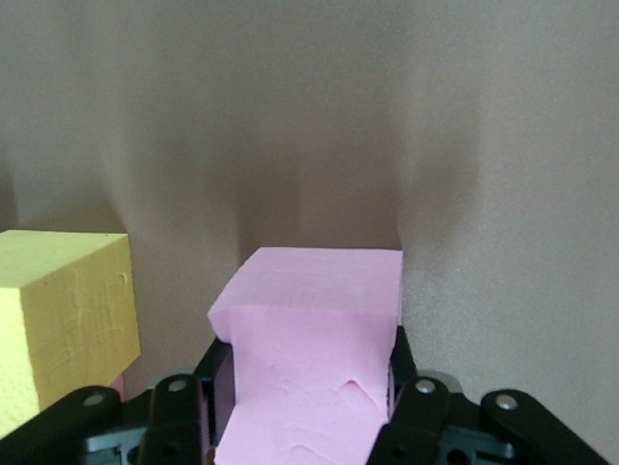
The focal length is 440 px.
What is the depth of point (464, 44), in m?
0.166
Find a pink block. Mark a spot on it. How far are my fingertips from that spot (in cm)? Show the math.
Where the fingertips would meet: pixel (312, 363), depth ≈ 16.4 cm
Pink block: pixel (307, 318), depth ≈ 13.0 cm
Forward = object depth − fingertip depth = 13.0 − 16.4 = -3.4 cm
Right of the fingertips ≈ 0.1 cm
Down from the fingertips ≈ -2.7 cm
Distance = √(forward² + right² + down²) = √((-3.4)² + 0.1² + (-2.7)²) = 4.3 cm
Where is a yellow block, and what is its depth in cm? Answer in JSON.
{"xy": [56, 323], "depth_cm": 15.4}
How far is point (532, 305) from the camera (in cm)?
18.3
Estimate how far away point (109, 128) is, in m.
0.187
